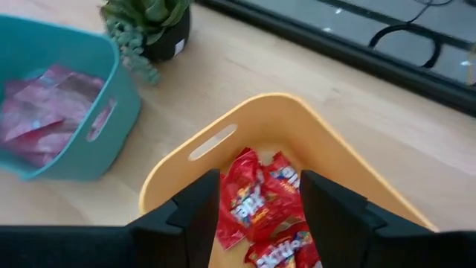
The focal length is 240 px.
- Compute the depth of the blue bowl @ (40, 45) in camera coordinates. Report lengths in centimetres.
- 27.8 cm
- Determine whether the blue bowl @ (40, 45) is positioned to the right of the gripper in the frame.
- nope
- Tell me the up/down offset of the blue bowl @ (40, 45) relative to the end effector's line of sight in the wrist image. Report lengths in centimetres.
- up: 5.7 cm
